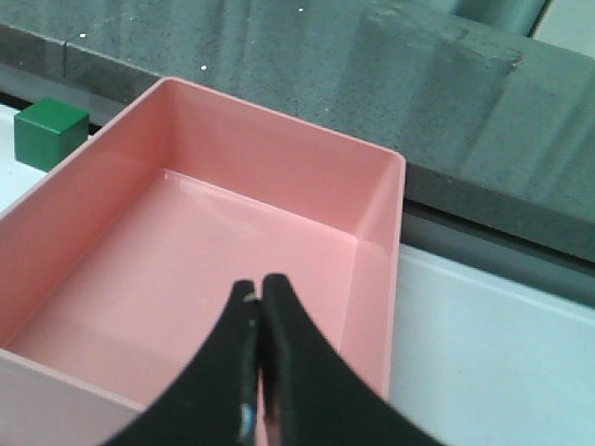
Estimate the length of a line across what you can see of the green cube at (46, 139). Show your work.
Actual span ≈ 6.8 cm
Edges: (37, 168), (59, 100)
Span in the image = √((59 - 37)² + (168 - 100)²) = 71 px
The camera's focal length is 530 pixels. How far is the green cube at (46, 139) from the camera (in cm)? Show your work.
Distance from the camera = focal length · actual span / span in the image = 530 · 6.8 / 71 = 50.8 cm
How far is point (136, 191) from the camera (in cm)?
49.6
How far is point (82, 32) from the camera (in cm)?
55.7
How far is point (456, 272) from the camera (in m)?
0.52
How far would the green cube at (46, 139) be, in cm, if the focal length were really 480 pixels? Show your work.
Distance from the camera = focal length · actual span / span in the image = 480 · 6.8 / 71 = 46.0 cm
